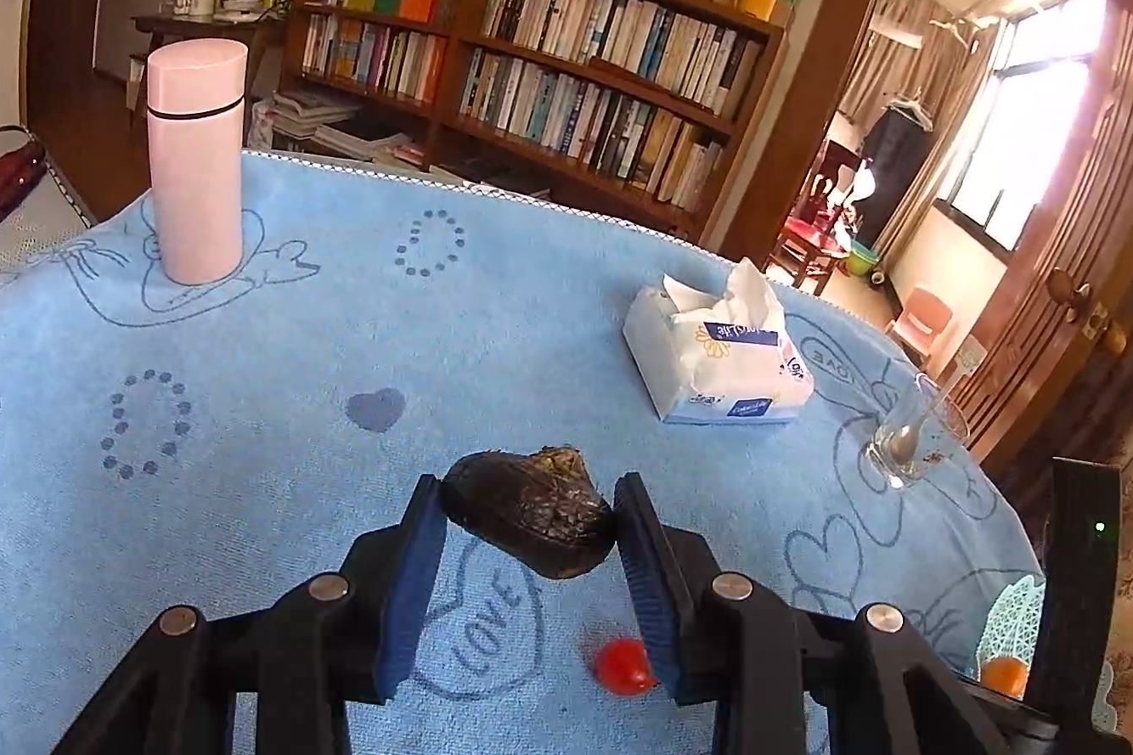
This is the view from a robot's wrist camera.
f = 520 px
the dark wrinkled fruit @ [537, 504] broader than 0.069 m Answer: No
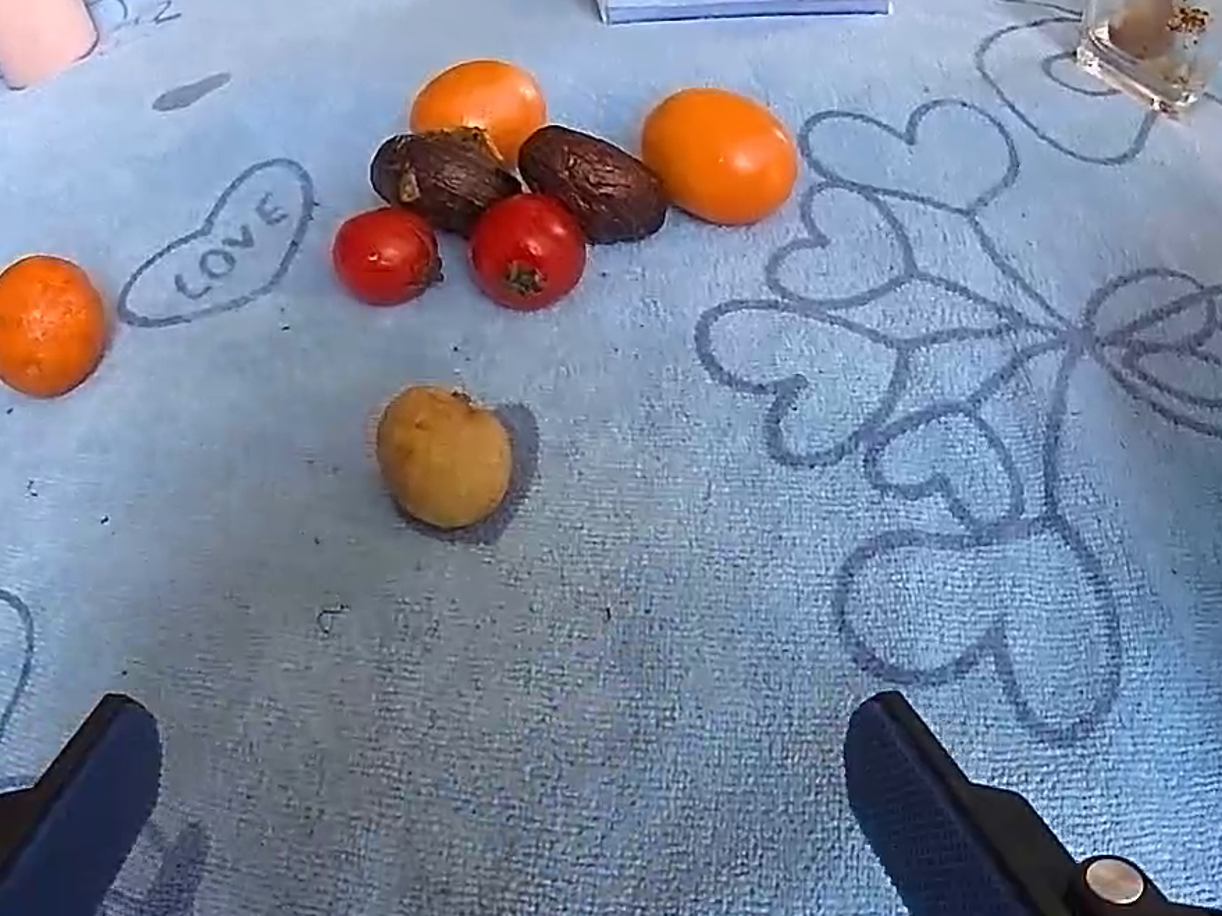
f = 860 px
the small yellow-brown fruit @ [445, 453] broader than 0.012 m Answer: Yes
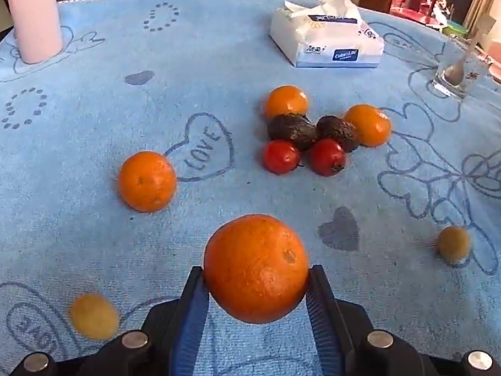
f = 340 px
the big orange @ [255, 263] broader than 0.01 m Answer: Yes
